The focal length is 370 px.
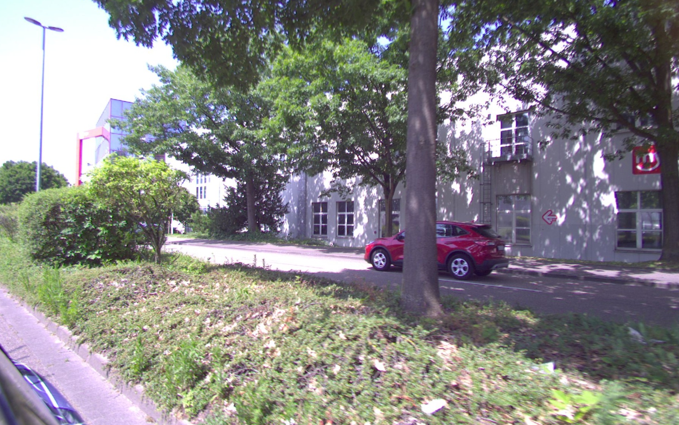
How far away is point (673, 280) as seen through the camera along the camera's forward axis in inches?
393

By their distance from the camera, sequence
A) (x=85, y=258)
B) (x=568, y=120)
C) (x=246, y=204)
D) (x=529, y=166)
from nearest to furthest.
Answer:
(x=85, y=258) < (x=568, y=120) < (x=529, y=166) < (x=246, y=204)

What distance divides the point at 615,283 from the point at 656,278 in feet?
3.39

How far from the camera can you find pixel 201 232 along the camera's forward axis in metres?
34.3

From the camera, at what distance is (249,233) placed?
91.2 ft

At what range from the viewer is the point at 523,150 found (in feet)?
78.9

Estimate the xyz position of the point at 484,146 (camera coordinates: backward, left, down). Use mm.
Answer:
(-23448, -9217, -4114)

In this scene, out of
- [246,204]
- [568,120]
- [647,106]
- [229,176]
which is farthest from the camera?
[246,204]

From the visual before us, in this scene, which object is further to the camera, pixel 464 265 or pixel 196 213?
pixel 196 213

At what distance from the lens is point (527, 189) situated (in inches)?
864

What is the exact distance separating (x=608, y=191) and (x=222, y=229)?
25.9 m

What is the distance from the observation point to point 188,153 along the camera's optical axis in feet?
81.1

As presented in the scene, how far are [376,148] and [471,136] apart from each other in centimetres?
876

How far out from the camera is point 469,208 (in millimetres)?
24208

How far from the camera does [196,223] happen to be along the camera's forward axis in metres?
35.2

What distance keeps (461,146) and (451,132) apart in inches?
49.7

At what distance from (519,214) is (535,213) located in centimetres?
99

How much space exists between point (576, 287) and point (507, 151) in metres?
17.3

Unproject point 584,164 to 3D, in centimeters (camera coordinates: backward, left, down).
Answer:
(-2004, -1335, -254)

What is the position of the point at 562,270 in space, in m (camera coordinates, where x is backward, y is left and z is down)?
(-12.02, -7.28, 1.83)

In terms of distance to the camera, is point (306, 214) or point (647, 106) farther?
point (306, 214)

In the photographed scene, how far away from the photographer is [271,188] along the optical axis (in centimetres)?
2772

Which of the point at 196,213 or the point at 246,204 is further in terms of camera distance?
the point at 196,213
